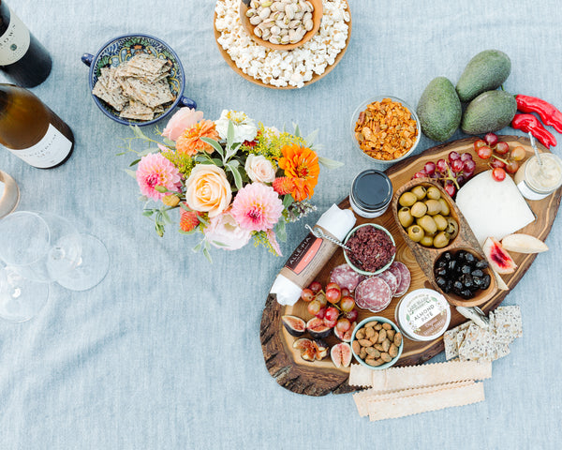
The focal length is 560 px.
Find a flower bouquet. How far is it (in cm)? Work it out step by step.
Position in the image: (228, 179)
Edge pixels: (128, 170), (314, 187)
Size in pixels = √((314 − 128)² + (187 − 170)²) = 187 px
Physical size ≈ 20.7 cm
Distance from the camera = focal length × physical size / size in pixels = 560 × 20.7 / 187 = 62.0 cm
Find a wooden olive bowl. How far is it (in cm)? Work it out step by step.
Position in the image: (452, 247)
Edge pixels: (406, 183), (481, 304)
Size in pixels = √((481 − 406)² + (304 − 183)²) = 142 px
Physical size ≈ 18.8 cm
Distance from the camera = focal length × physical size / size in pixels = 560 × 18.8 / 142 = 74.1 cm
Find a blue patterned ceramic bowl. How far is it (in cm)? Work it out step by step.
Position in the image: (127, 52)
Edge pixels: (84, 53), (196, 103)
Size in pixels = √((196 − 84)² + (103 − 53)²) = 123 px
Physical size ≈ 17.3 cm
Distance from the camera = focal length × physical size / size in pixels = 560 × 17.3 / 123 = 78.8 cm
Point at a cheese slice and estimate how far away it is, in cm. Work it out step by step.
Position in the image: (493, 206)
Edge pixels: (459, 189), (526, 224)
Size in pixels = √((526 − 459)² + (224 − 189)²) = 76 px
Physical size ≈ 10.6 cm
Distance from the camera = focal length × physical size / size in pixels = 560 × 10.6 / 76 = 78.1 cm
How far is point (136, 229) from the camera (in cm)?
84.7
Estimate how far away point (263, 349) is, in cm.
81.2
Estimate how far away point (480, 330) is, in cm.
78.8
